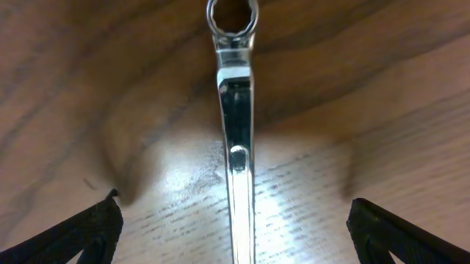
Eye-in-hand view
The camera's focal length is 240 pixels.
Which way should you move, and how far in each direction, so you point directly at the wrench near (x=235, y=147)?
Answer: Right by 0.001m; up by 0.029m
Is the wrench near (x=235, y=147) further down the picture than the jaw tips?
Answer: No
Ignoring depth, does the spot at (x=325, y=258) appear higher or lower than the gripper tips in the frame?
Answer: Lower
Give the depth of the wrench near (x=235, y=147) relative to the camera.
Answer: 0.088m
